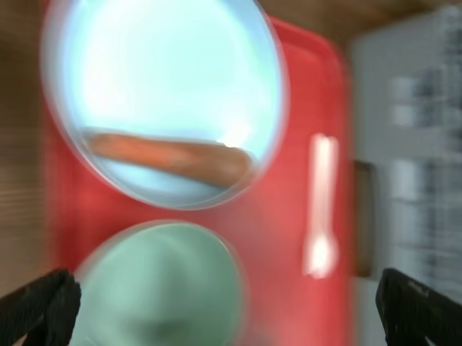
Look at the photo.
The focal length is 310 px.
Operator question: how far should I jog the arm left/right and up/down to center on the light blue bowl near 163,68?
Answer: Left 5.0 cm / up 4.0 cm.
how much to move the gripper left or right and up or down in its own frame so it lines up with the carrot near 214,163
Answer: Left 1.0 cm / down 2.2 cm.
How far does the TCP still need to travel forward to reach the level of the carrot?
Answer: Roughly 13.9 cm.
